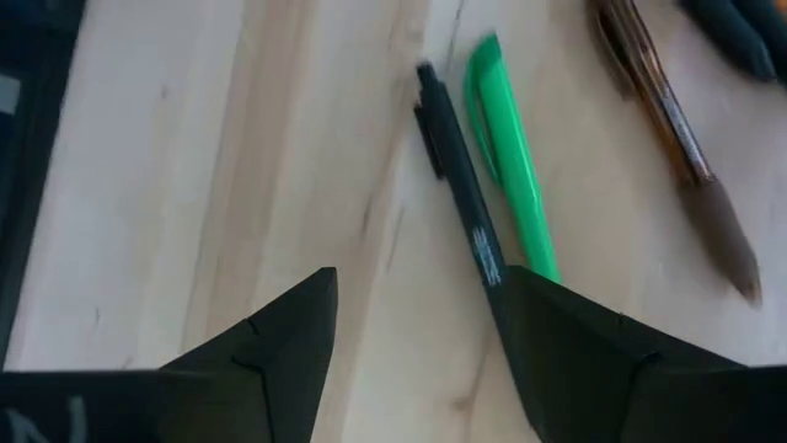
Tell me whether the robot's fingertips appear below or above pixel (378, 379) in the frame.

The robot's fingertips appear above pixel (378, 379) in the frame.

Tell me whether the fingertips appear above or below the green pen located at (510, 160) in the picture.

In the picture, the fingertips are below the green pen located at (510, 160).

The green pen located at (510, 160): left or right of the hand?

Right, I think.

